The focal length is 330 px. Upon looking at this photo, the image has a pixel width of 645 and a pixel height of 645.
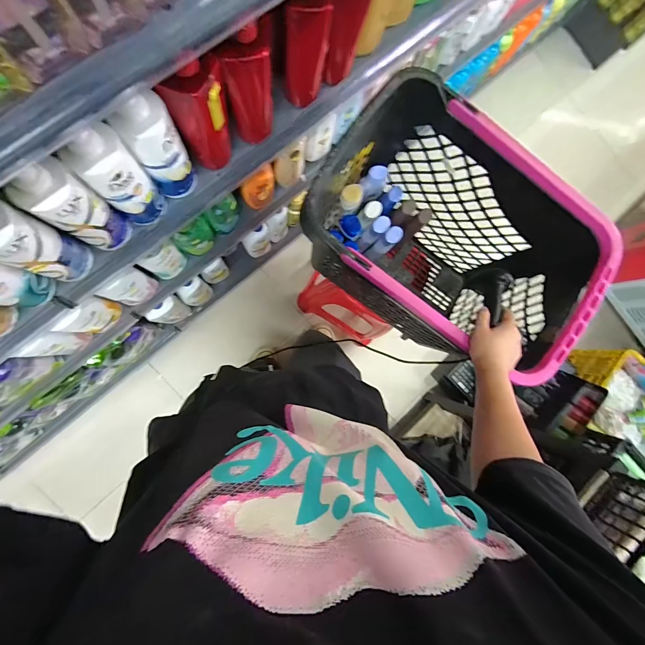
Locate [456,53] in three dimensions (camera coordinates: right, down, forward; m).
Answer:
(0.413, -0.827, 1.017)

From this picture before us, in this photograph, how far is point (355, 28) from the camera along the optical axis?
57.3 centimetres

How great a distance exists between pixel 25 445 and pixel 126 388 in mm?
325

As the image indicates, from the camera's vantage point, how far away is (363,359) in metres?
1.382

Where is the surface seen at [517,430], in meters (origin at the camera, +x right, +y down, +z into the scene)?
(0.276, 0.153, 0.466)

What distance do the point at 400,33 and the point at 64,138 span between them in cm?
70.9

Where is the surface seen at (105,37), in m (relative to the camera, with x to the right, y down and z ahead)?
(-0.198, -0.261, 0.302)

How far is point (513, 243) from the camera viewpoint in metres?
0.811

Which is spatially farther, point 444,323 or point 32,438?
point 32,438

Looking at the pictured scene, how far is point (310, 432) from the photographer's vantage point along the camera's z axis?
0.359 meters

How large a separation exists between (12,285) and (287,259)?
2.941ft

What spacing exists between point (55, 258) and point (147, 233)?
0.588 feet

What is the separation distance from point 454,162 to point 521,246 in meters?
0.269

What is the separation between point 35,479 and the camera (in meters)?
1.168

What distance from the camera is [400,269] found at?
3.326ft

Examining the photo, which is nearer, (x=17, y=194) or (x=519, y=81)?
(x=17, y=194)

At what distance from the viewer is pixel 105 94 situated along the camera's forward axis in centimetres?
32.9

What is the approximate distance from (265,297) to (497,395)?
3.328 ft

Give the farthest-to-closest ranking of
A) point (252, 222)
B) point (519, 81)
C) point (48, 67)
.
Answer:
point (519, 81)
point (252, 222)
point (48, 67)

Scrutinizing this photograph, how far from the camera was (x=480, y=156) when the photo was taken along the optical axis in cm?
66.4

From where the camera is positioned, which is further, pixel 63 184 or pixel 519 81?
pixel 519 81

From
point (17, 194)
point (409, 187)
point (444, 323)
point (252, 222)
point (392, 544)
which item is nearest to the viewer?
point (392, 544)

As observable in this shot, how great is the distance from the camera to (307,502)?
0.831 feet
